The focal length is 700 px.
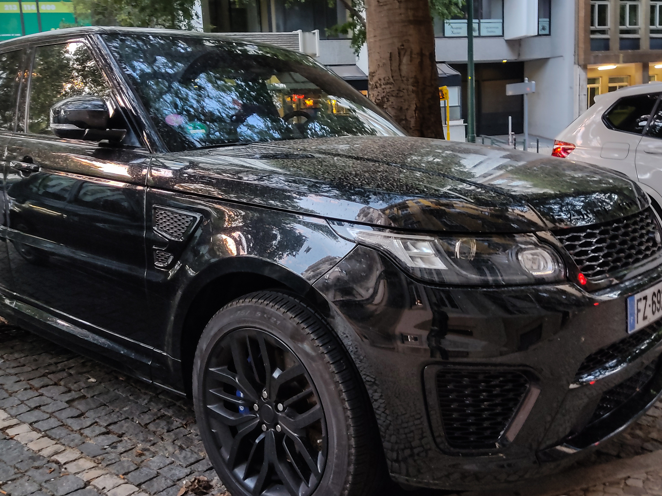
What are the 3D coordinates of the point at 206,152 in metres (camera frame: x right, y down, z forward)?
(-0.51, -0.39, 2.85)

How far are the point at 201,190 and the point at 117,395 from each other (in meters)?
1.70

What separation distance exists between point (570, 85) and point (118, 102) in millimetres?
34475

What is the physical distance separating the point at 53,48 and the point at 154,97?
97cm

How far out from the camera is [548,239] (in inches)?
88.6

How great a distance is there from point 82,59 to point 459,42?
3177cm

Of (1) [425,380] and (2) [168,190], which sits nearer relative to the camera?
(1) [425,380]

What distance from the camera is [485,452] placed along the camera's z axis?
2197mm

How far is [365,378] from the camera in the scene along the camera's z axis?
2.19m

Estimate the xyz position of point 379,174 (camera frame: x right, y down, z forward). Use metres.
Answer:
(0.17, -0.26, 2.50)

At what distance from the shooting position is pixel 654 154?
20.1ft

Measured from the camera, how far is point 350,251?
2203 millimetres

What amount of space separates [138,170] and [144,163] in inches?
1.6

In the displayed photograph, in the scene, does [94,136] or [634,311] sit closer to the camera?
[634,311]

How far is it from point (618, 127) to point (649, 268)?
428 cm

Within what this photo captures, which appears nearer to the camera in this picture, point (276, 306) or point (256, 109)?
point (276, 306)

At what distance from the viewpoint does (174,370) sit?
2834 millimetres

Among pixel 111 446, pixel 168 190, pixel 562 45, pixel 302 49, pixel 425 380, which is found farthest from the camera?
pixel 562 45

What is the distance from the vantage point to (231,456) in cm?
260

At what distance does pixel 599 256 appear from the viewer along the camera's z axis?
2.38 meters

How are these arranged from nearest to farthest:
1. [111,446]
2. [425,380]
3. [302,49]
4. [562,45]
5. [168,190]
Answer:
[425,380] < [168,190] < [111,446] < [302,49] < [562,45]

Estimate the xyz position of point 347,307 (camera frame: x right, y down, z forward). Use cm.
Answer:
(5, 18, 219)

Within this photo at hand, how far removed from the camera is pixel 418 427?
7.16 ft
